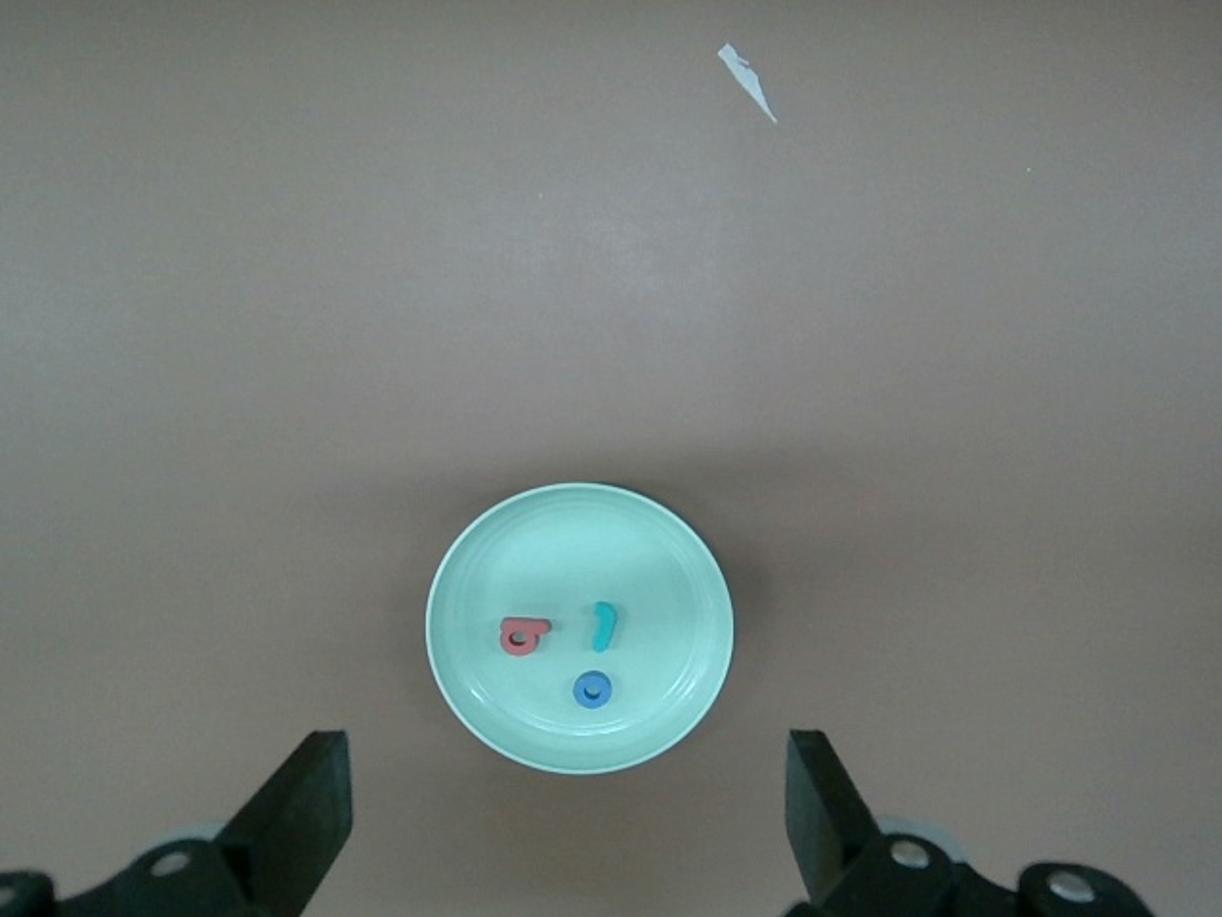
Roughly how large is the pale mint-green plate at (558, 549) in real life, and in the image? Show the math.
Physical size ≈ 19.6 cm
Edge pixels: (426, 628), (732, 628)
Size in pixels = 732 − 426 = 306 px
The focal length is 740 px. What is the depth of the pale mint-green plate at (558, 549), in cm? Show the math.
Distance = focal length × physical size / size in pixels = 740 × 19.6 / 306 = 47.4 cm
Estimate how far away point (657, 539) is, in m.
0.483
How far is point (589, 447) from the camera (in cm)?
48.1
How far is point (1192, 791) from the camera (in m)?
0.518
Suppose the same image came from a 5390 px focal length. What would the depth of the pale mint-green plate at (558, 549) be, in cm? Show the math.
Distance = focal length × physical size / size in pixels = 5390 × 19.6 / 306 = 345.2 cm
